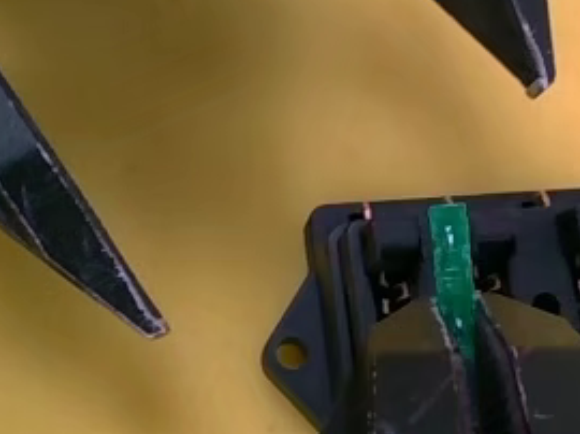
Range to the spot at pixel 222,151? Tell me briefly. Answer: The z-distance from the camera to the spot at pixel 222,151 is 15.1 cm.
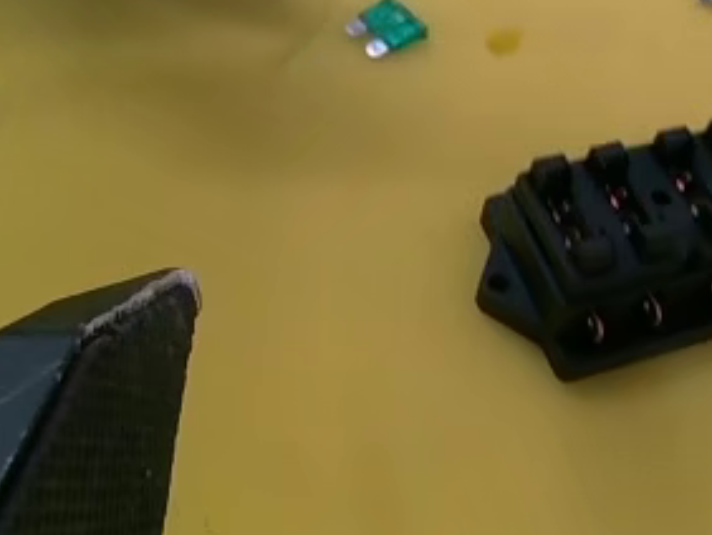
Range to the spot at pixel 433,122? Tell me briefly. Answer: The z-distance from the camera to the spot at pixel 433,122 is 26.3 cm.
